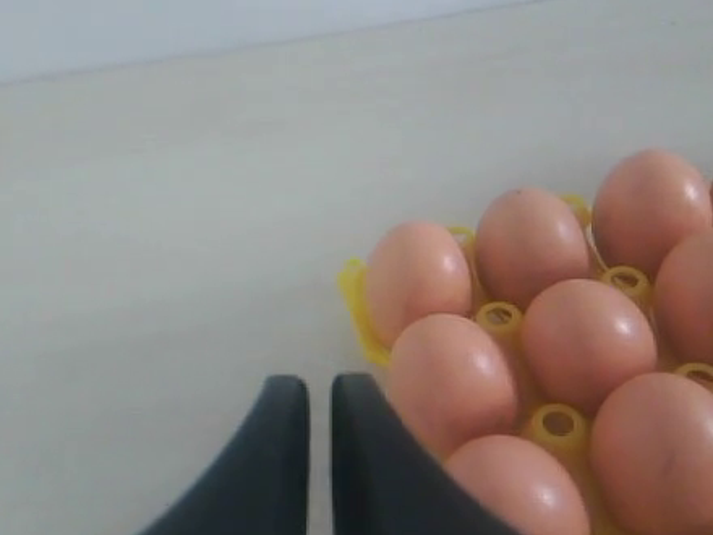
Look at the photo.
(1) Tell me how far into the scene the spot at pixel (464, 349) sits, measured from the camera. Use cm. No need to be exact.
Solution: 29 centimeters.
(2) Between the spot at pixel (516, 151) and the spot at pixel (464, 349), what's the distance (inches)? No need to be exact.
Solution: ~9 inches
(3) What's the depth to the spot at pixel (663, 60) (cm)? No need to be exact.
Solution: I'd say 54 centimeters.
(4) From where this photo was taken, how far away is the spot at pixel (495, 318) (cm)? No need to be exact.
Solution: I'd say 33 centimeters.
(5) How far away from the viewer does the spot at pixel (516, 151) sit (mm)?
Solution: The depth is 477 millimeters.
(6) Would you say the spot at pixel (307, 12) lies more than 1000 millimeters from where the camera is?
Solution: No
